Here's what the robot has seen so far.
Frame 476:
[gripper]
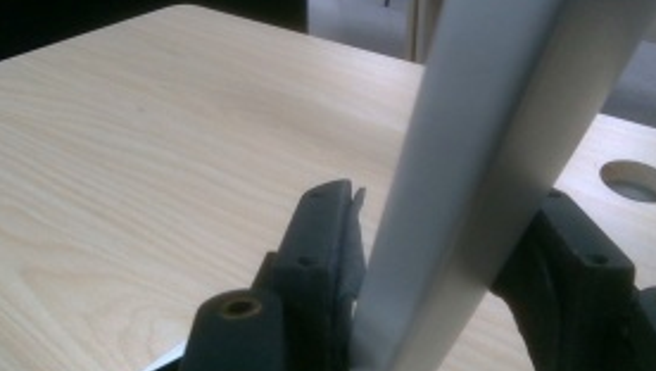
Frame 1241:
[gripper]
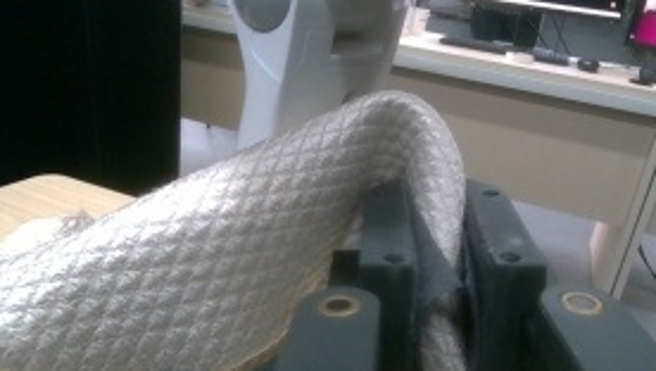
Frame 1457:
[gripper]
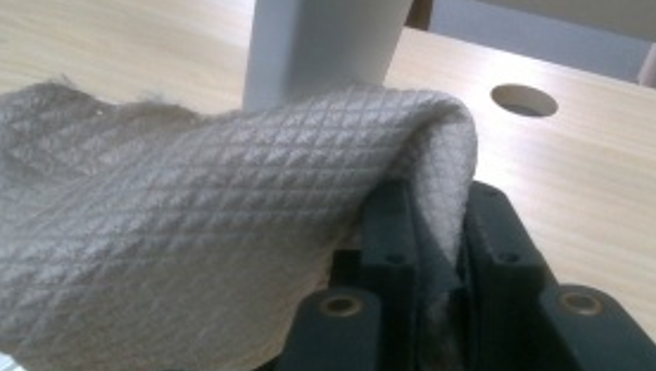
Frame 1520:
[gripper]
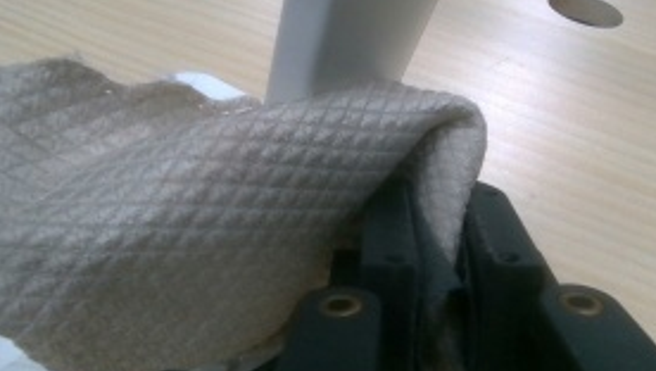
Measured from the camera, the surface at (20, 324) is 8.1 centimetres away.
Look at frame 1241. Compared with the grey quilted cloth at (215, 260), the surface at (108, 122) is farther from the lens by 121.5 centimetres.
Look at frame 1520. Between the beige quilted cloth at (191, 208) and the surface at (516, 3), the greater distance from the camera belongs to the surface at (516, 3).
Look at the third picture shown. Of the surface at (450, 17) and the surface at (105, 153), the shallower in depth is the surface at (105, 153).
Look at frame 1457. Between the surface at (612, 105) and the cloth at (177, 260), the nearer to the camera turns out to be the cloth at (177, 260).
